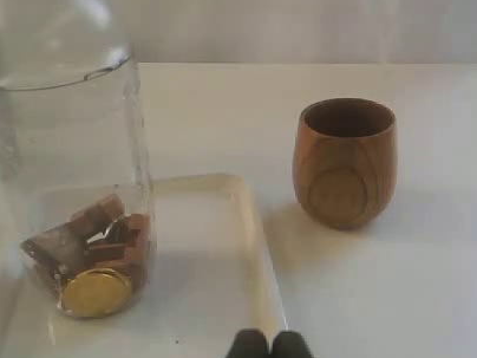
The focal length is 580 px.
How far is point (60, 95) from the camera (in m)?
0.273
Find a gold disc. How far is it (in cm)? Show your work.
Pixel: (99, 292)
Endpoints: (63, 293), (130, 293)
Span in the image = 130 − 63 = 67 px
Physical span ≈ 4.0 cm
Depth = focal length × physical span ÷ span in the image = 580 × 4.0 ÷ 67 = 34.6 cm
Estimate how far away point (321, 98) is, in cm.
66.1
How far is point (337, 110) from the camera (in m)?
0.458
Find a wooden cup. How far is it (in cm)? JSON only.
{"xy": [346, 147], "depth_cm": 40.4}
